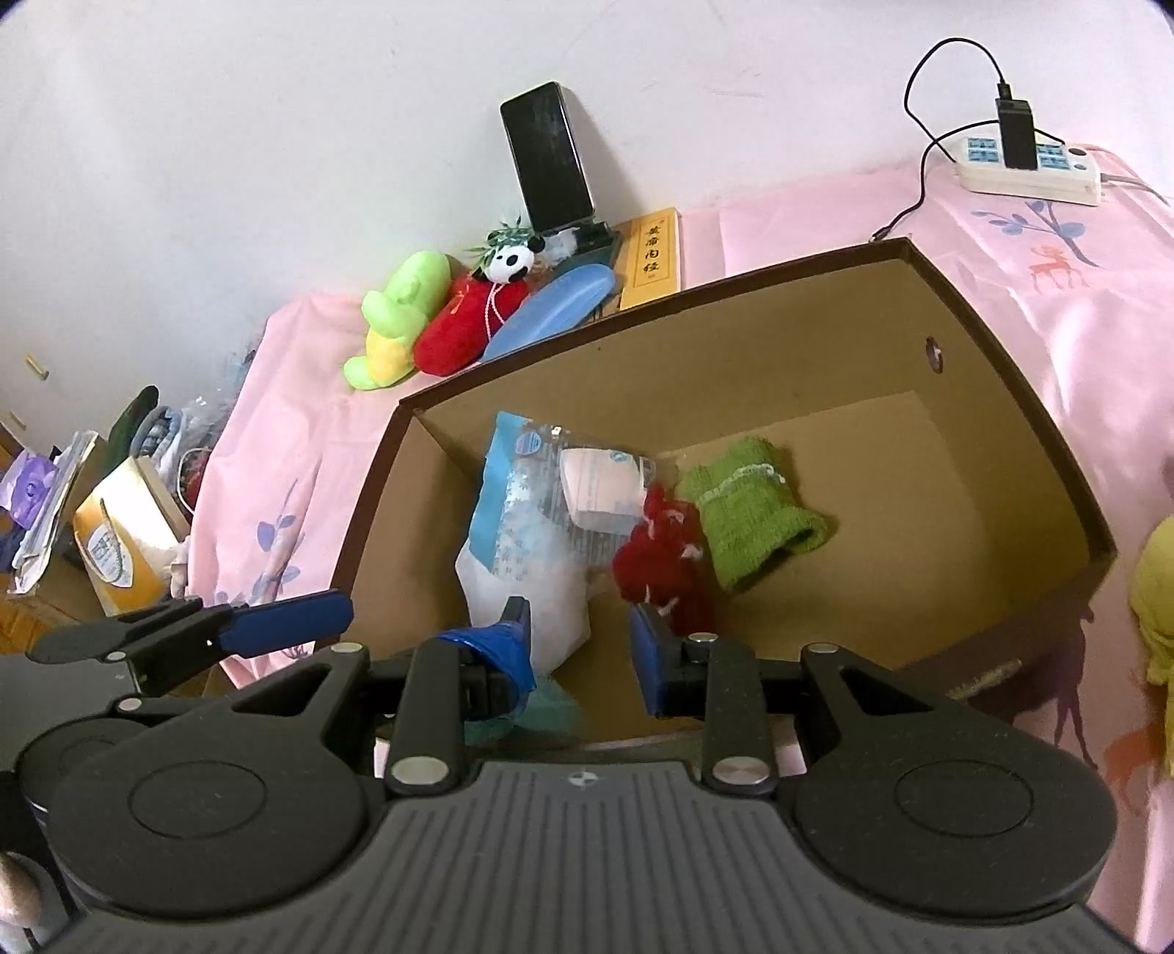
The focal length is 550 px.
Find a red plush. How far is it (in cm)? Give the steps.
Pixel: (454, 339)
Edges: (426, 372), (494, 284)
Apparent size = sqrt((494 - 426)^2 + (372 - 284)^2) = 111 px
True size ≈ 12.5 cm
Depth = focal length * true size / apparent size = 550 * 12.5 / 111 = 61.9 cm
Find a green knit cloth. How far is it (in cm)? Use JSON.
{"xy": [752, 514], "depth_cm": 26.8}
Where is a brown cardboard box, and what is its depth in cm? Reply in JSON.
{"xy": [968, 551], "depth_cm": 23.4}
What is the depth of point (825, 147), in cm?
49.4
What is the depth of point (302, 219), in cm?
65.2
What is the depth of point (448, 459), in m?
0.38
